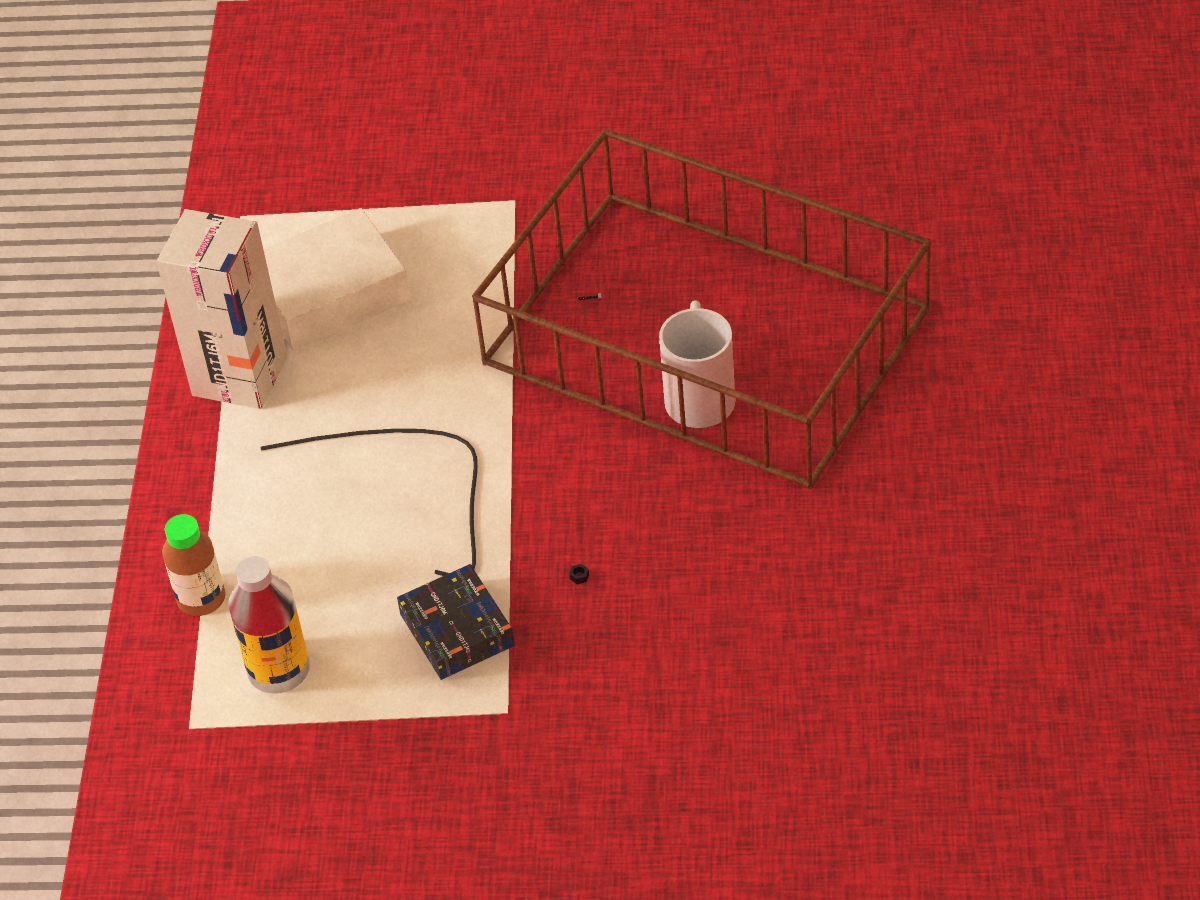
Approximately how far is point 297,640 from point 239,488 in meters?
0.247

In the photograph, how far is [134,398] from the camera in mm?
4071

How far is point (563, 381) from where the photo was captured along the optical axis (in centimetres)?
284.4

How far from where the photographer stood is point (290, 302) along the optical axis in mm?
2905

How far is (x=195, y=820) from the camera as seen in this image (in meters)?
2.566

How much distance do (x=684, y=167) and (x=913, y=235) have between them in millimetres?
253

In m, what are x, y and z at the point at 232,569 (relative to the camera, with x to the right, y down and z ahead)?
(-0.345, 0.112, 2.746)

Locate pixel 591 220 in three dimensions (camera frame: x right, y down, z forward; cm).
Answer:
(-0.9, -23.6, 300.1)

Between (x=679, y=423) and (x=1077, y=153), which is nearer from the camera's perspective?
(x=679, y=423)

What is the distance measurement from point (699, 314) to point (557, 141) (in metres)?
0.387

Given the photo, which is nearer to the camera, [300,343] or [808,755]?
[808,755]

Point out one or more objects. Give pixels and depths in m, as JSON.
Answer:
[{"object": "mug", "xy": [701, 356], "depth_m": 2.838}, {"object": "nut", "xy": [579, 570], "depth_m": 2.713}]

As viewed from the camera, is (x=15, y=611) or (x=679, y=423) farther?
(x=15, y=611)

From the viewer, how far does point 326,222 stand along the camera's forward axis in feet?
9.761

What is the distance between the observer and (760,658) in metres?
2.637

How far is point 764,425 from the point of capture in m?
2.723

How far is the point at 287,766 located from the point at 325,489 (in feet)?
1.046

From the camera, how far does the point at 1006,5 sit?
318.5cm
